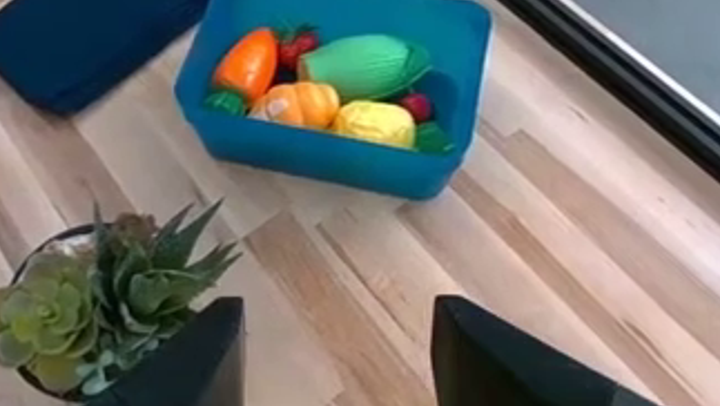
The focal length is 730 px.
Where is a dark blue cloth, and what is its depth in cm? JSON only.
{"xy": [74, 34], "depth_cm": 55.4}
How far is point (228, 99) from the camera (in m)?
0.490
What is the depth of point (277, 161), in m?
0.485
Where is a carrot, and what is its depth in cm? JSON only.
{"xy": [244, 76], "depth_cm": 49.5}
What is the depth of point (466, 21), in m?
0.482
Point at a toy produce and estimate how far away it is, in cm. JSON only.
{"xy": [371, 65], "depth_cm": 48.6}
